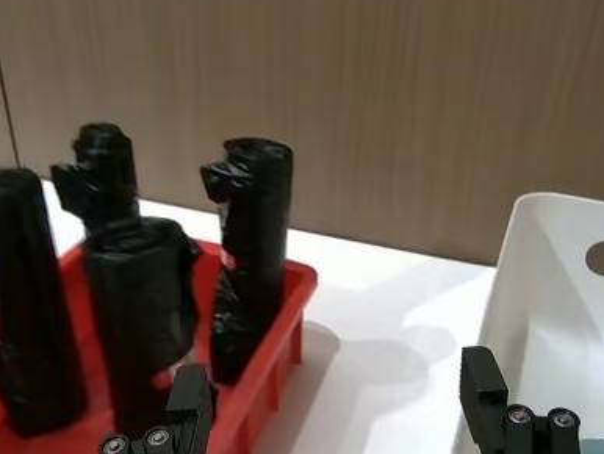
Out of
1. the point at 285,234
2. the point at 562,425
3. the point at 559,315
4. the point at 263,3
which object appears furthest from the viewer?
the point at 263,3

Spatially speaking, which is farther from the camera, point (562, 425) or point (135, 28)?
point (135, 28)

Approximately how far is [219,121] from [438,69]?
0.717 ft

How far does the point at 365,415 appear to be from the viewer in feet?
1.371

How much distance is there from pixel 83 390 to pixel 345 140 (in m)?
0.305

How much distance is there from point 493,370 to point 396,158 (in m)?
0.421

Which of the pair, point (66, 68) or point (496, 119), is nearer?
point (496, 119)

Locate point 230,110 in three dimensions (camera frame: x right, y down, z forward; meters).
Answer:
(-0.068, -0.113, 0.592)

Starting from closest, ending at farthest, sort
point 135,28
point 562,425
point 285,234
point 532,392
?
point 562,425 < point 285,234 < point 532,392 < point 135,28

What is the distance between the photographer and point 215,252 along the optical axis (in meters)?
0.457

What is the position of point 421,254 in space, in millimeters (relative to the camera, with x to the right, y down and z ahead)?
(116, 26, 597)

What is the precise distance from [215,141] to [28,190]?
29.7 centimetres

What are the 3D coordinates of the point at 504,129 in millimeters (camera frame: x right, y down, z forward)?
(173, -83, 515)

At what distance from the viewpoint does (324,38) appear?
52.9 centimetres

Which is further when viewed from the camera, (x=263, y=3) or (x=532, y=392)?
(x=263, y=3)

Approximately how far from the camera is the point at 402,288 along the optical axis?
1.785ft

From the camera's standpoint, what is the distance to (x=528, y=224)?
455mm

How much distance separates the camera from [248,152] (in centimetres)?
37.9

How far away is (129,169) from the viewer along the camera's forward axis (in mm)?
413

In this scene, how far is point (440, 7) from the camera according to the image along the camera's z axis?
1.590 ft

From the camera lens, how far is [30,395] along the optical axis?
1.223 feet

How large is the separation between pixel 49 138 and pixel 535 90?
1.665ft

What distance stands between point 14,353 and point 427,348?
0.285 m
